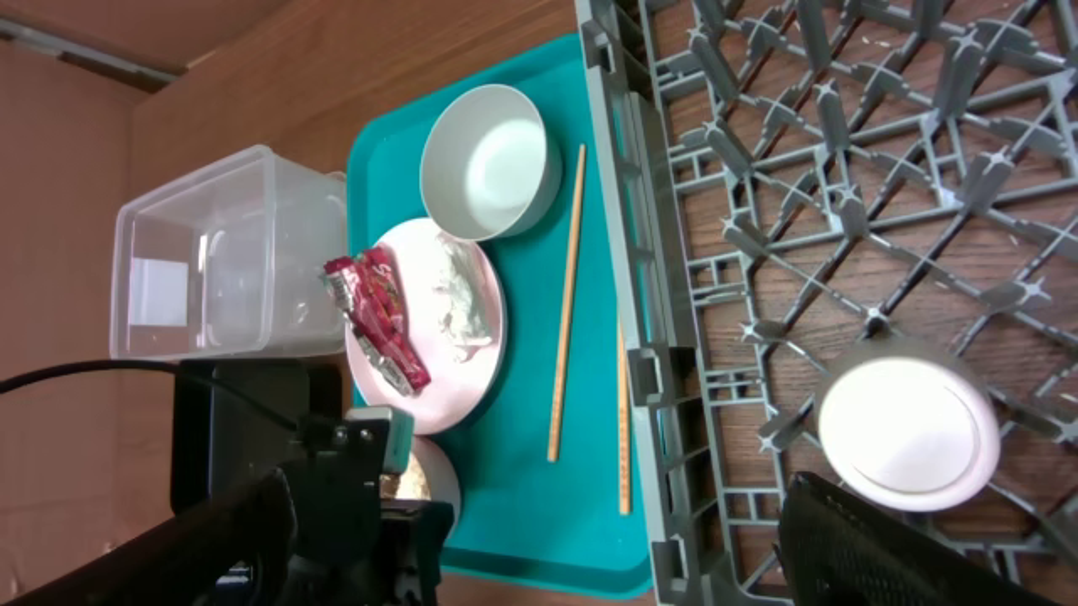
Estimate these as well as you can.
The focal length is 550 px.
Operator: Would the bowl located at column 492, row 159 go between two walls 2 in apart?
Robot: no
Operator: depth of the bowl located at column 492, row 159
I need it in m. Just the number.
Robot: 0.456
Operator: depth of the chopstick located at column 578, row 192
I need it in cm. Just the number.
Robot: 41.3
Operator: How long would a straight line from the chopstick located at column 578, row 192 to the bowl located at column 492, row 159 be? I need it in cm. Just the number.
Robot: 8.9
